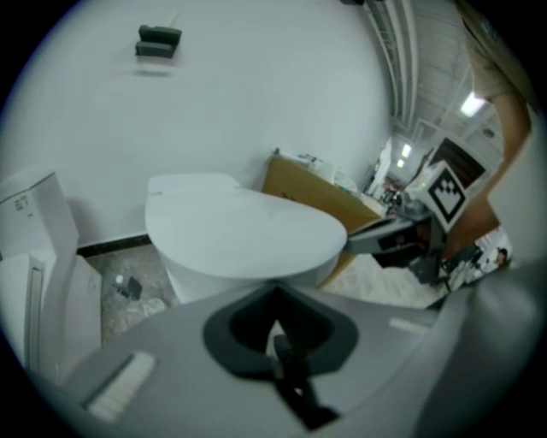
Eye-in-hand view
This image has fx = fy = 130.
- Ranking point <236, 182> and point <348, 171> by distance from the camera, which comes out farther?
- Point <348, 171>.
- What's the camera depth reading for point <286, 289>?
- 4 in.
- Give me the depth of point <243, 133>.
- 26 in.
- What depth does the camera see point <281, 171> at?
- 33 in.
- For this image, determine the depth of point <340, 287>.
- 35 in.
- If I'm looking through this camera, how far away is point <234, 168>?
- 31 in.
